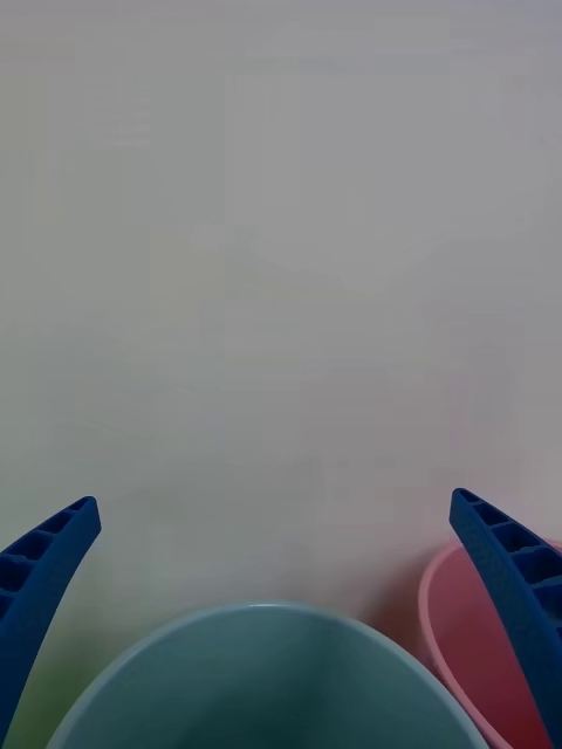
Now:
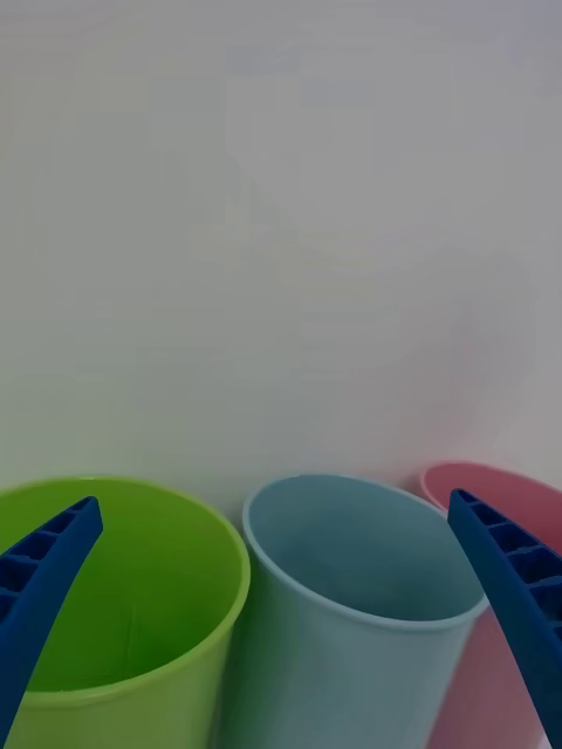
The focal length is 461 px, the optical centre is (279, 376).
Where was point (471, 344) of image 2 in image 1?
[507, 355]
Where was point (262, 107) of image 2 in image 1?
out of view
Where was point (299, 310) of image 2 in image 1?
[160, 337]
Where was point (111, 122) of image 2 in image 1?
out of view
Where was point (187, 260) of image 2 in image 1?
out of view
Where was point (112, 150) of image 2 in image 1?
out of view
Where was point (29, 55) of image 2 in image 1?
out of view
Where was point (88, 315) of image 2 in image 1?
out of view
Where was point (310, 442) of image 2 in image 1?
[227, 545]
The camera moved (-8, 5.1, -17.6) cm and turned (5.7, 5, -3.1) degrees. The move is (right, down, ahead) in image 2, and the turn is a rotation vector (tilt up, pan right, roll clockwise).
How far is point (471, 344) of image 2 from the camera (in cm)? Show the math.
In image 1: (507, 355)
Lens distortion: small
With the camera's turn undone = (507, 355) rotated by (-5.7, -5, 3.1) degrees = (459, 412)
Disparity in y = 412 - 344 = 68 px
Pixels from centre = 412 - 376 = 36 px
Depth = (focal length × move down - pixels from centre × move ahead) / disparity = (461 × 5.1 - 36 × (-17.6)) / 68 = (2351.1 - (-633.6)) / 68 = 2984.7 / 68 = 43.9 cm
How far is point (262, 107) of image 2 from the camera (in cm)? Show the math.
In image 1: out of view, so can't triangulate
Depth by eye ≈ 31.0 cm
